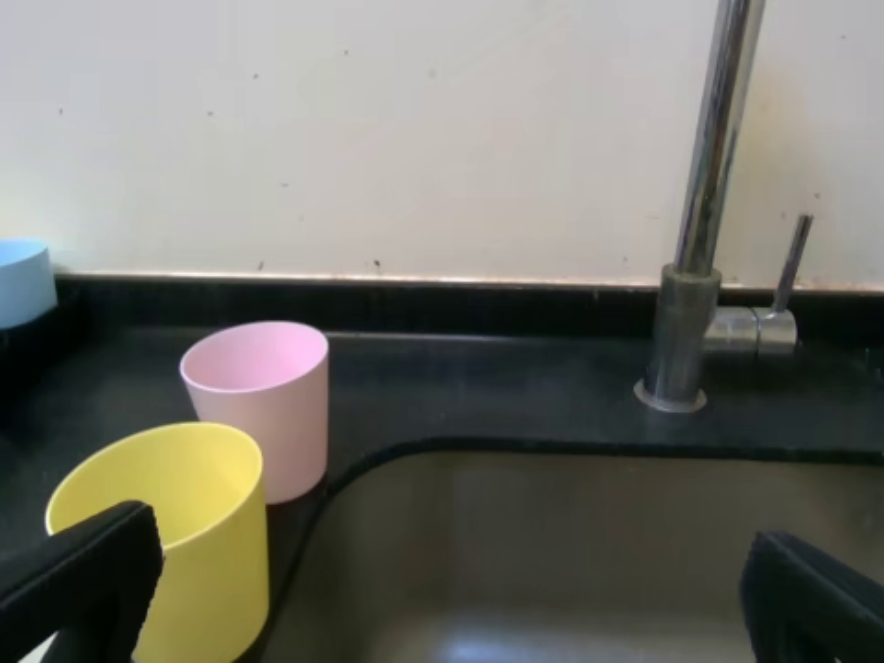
Q1. To bring the yellow cup seen at [185, 466] into the middle of the view after focusing on the faucet, should I tell the operator to pan right or left?
A1. Left.

Q2. Reading the camera's view from left to right, is the gripper reached after the faucet?
A2. No.

Q3. In pixel coordinates where y counts downward from the top row, which of the faucet or the yellow cup seen at [185, 466] has the larger y value?
A3. The yellow cup.

Q4. Pulling a blind down over this picture from the top, which disappears first: the faucet or the yellow cup seen at [185, 466]?
A4. The faucet.

